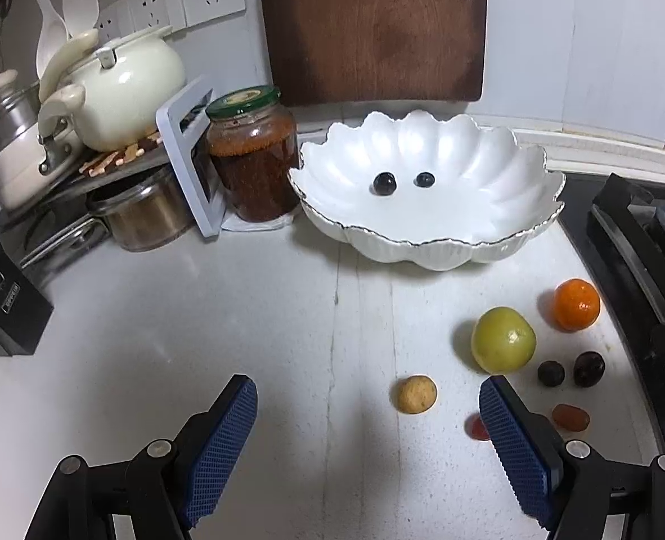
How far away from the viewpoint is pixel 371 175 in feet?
1.372

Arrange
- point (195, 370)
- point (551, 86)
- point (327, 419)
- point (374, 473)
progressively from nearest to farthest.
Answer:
point (374, 473) < point (327, 419) < point (195, 370) < point (551, 86)

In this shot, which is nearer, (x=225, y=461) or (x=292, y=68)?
(x=225, y=461)

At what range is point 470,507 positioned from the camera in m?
0.165

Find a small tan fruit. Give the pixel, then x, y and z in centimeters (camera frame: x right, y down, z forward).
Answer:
[416,394], at (5.4, 8.1, 21.0)

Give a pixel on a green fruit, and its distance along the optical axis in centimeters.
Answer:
(503, 339), 20.5 centimeters

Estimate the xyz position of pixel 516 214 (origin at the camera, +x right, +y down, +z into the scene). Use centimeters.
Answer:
(19.6, -6.2, 32.9)

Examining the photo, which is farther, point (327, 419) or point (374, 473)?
point (327, 419)

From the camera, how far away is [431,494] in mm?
177

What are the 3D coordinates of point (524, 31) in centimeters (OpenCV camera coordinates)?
(24.4, -32.6, 32.7)

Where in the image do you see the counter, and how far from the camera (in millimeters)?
[260, 333], 291 millimeters

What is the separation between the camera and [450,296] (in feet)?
0.945

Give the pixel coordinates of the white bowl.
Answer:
(485, 243)

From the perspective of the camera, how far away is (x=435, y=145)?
0.429 meters

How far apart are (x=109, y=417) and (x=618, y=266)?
52.6 centimetres

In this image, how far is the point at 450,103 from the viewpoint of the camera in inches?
16.68

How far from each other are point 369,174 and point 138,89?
299 mm

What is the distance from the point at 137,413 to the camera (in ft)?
0.810

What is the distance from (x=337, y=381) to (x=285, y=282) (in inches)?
4.63

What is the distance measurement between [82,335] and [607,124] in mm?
800

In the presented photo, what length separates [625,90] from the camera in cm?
34.0
